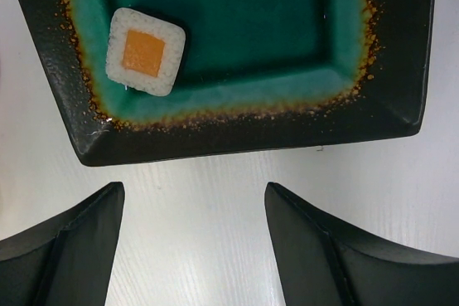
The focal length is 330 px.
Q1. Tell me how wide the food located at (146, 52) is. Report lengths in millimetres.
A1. approximately 40 millimetres

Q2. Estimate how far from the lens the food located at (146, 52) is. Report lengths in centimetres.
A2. approximately 17.2 centimetres

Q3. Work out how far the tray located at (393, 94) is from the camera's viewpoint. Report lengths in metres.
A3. approximately 0.168 metres

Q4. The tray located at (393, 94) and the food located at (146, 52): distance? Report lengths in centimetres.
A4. approximately 13.1 centimetres

